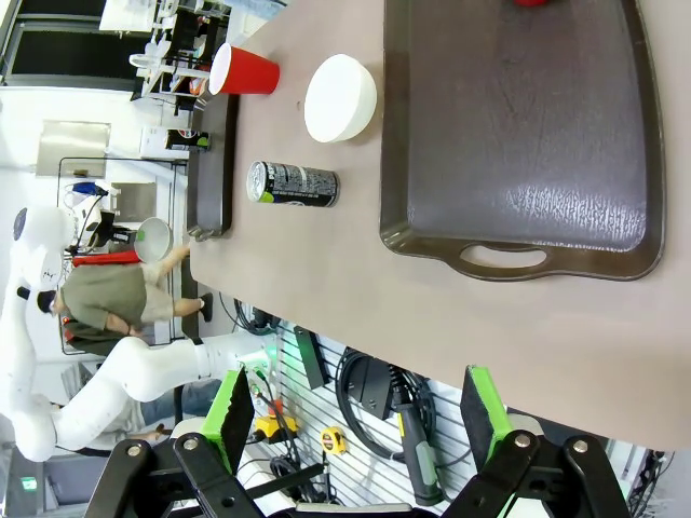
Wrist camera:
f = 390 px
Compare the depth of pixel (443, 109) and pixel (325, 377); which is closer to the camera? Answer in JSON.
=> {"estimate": "pixel (443, 109)"}
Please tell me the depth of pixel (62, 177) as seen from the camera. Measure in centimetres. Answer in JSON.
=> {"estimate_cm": 283.5}
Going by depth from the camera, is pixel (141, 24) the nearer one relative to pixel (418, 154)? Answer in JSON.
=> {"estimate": false}
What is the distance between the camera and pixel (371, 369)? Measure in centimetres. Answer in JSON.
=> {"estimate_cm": 68.0}
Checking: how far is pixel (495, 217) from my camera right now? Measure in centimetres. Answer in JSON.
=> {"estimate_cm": 33.9}
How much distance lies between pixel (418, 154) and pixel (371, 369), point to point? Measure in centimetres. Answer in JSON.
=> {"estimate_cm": 41.1}
